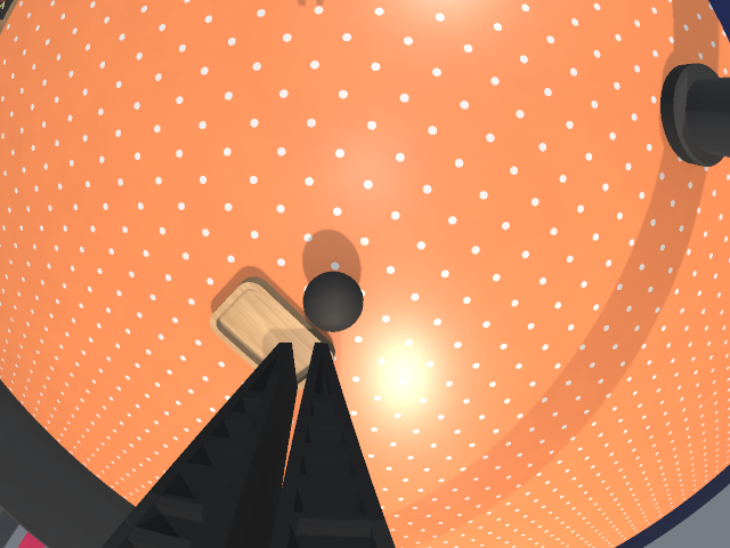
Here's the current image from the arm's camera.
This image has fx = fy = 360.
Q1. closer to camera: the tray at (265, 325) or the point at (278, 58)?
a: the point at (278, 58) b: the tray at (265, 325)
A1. a

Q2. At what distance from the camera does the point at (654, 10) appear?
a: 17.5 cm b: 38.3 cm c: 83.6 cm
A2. a

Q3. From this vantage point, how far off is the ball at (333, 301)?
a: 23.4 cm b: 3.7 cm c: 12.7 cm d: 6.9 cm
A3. a

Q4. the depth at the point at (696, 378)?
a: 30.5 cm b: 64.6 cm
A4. a

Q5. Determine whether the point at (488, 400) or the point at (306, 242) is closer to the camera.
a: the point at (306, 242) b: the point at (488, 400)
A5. a

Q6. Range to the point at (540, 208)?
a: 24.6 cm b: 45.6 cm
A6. a

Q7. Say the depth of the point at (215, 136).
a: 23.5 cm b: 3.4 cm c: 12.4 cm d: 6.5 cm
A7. a

